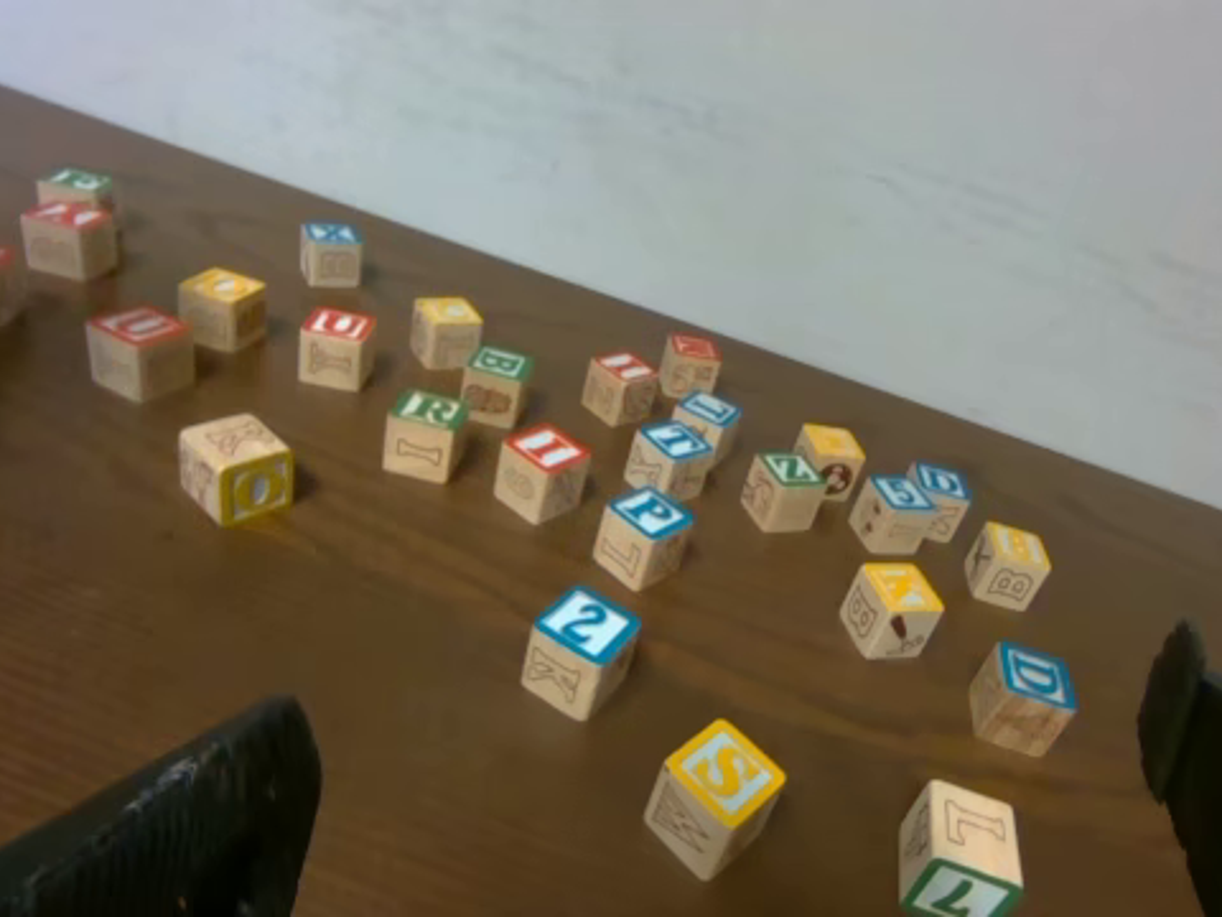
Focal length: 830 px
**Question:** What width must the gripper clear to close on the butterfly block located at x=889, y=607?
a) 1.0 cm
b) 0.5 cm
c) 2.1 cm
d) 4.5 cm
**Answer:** d

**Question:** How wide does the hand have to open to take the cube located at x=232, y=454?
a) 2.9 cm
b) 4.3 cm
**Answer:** b

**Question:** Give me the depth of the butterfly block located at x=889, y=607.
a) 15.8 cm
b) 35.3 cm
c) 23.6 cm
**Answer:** b

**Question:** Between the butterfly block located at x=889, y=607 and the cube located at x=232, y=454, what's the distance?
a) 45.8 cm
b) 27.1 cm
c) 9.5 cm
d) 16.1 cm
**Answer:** b

